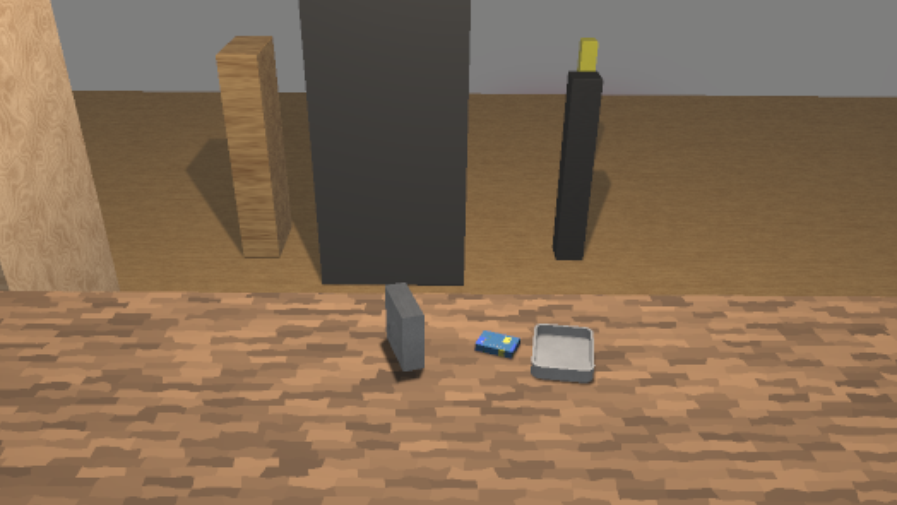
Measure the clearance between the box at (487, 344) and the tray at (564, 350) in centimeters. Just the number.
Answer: 1.9
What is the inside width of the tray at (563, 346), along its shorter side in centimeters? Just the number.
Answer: 7.9
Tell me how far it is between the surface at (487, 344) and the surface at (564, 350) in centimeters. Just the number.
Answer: 11.3
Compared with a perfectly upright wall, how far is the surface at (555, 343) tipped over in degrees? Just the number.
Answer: 88
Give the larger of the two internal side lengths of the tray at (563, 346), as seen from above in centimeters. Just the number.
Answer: 10.4
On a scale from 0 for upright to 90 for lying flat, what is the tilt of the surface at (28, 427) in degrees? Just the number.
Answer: 90
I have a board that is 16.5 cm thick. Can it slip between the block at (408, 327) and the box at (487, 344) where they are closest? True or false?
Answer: False
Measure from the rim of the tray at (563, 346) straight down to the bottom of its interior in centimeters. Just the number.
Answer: 1.6
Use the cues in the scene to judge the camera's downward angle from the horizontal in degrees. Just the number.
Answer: 27
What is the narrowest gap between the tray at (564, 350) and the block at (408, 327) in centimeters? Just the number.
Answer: 14.9
